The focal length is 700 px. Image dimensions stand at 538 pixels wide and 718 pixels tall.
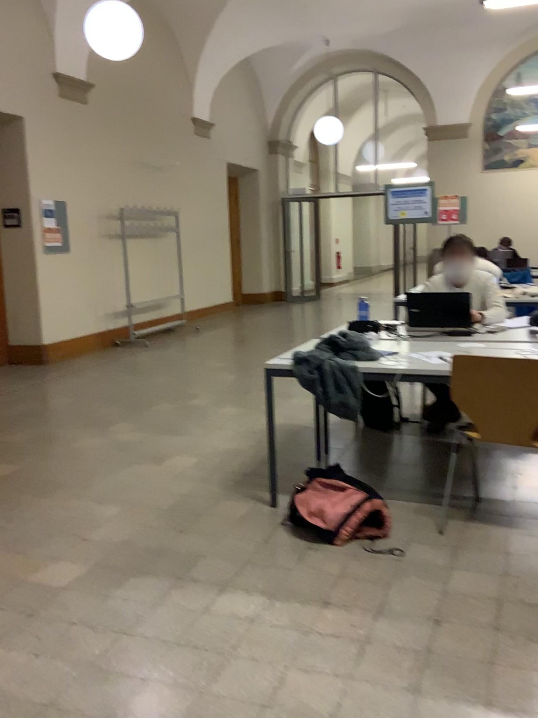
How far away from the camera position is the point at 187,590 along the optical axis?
105 inches

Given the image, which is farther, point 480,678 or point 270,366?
point 270,366

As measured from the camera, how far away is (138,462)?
4.18 m

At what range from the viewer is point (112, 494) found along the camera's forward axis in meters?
3.67

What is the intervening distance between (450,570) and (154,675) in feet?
4.05

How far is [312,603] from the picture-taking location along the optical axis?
8.38ft

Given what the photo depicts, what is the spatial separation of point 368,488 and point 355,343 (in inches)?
28.0

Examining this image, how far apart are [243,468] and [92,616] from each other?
1624 mm

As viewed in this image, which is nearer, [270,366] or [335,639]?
[335,639]

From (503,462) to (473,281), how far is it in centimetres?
115

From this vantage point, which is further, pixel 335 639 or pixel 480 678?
pixel 335 639

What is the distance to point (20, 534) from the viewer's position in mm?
3228

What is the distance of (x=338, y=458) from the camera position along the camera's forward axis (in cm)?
421

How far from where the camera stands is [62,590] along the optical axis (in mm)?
2700

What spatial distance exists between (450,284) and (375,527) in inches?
76.8

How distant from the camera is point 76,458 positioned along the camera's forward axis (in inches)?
168

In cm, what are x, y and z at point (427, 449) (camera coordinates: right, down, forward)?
(97, 55, 426)

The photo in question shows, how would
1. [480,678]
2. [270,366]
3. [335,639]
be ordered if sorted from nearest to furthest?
1. [480,678]
2. [335,639]
3. [270,366]

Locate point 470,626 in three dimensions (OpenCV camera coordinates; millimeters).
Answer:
(681, 902, 2386)

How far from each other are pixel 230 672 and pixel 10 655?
722 mm

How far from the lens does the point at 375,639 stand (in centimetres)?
233

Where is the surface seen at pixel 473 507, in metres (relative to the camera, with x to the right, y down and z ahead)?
(0.99, 0.72, 3.38)

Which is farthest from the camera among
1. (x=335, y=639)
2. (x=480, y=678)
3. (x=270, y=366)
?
(x=270, y=366)
